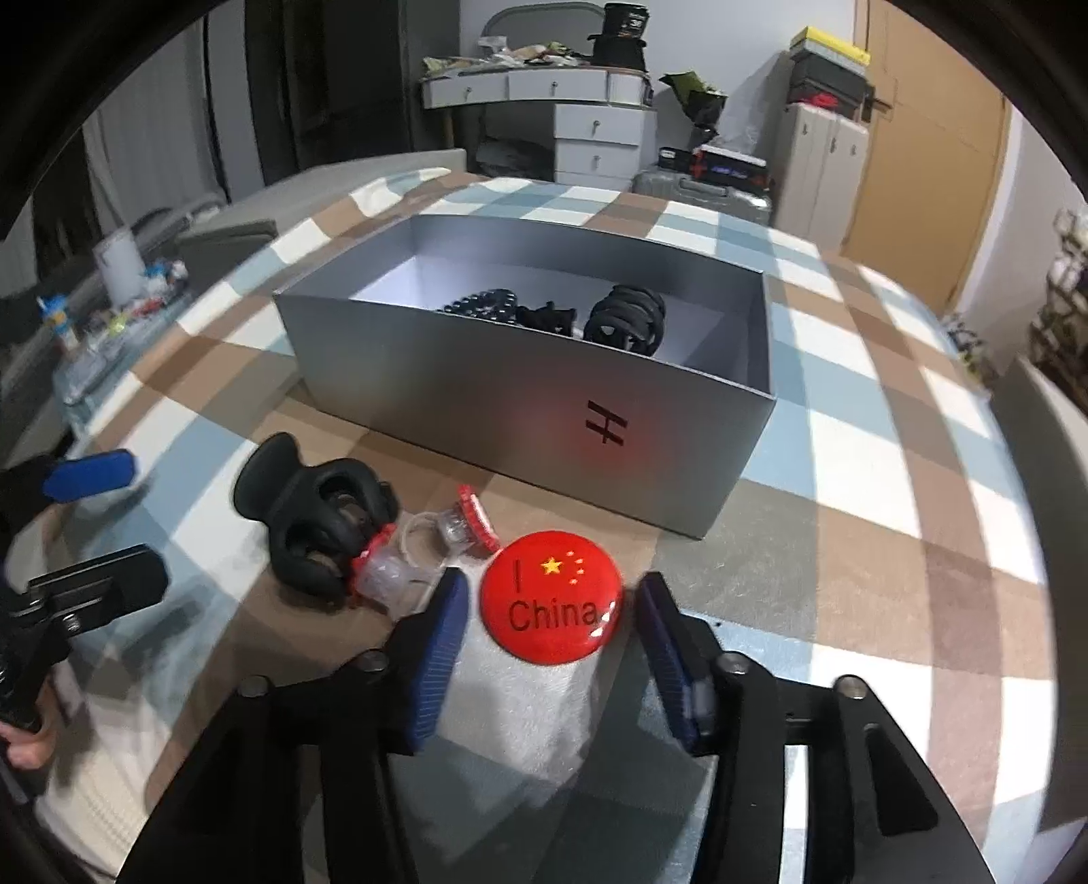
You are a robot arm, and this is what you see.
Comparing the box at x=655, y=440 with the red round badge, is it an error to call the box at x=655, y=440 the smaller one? yes
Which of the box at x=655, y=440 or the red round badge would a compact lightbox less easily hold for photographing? the box
